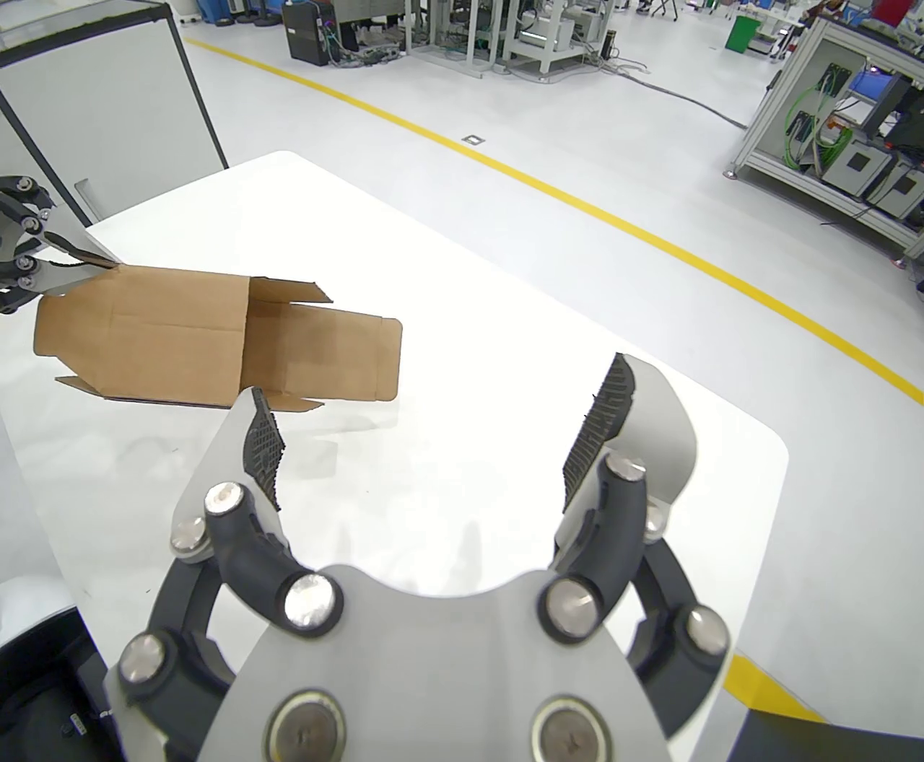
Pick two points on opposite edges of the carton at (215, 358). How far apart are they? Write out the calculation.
Actual size ≈ 8.4 cm
Endpoints: (212, 406), (223, 273)
Apparent size = √((223 − 212)² + (406 − 273)²) = 133 px
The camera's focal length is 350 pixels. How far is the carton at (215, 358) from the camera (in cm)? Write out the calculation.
Distance = focal length × actual size / apparent size = 350 × 8.4 / 133 = 22.1 cm
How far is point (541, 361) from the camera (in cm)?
43.0
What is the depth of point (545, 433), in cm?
37.7
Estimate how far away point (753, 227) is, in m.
1.81
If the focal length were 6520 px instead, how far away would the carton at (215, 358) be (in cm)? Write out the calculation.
Distance = focal length × actual size / apparent size = 6520 × 8.4 / 133 = 411.8 cm
